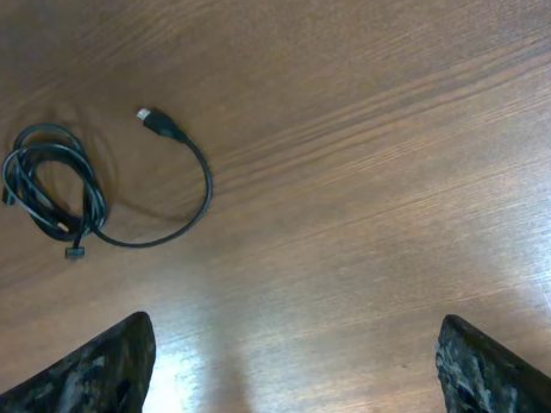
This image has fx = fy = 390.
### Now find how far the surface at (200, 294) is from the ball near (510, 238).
No ball in this image.

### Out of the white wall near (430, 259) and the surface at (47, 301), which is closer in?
Not found.

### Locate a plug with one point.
(155, 118)

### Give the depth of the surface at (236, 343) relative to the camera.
About 17.6 inches.

